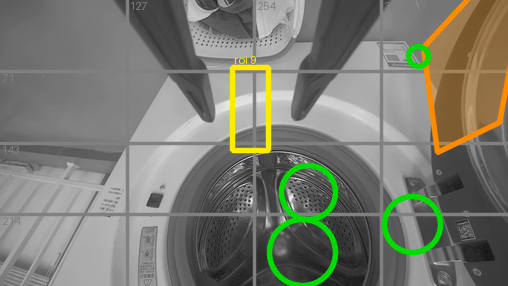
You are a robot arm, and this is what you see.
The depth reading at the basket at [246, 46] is 19.7in.
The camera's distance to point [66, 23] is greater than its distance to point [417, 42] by 5.7in.
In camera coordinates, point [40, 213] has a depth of 46.1in.
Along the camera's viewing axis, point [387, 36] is 20.9in out.
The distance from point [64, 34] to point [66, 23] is 2.5in.
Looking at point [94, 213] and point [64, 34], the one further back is point [64, 34].
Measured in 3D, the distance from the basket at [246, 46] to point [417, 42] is 19.0in.
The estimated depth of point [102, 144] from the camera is 54.9in.
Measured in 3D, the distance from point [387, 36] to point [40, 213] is 79.7in.
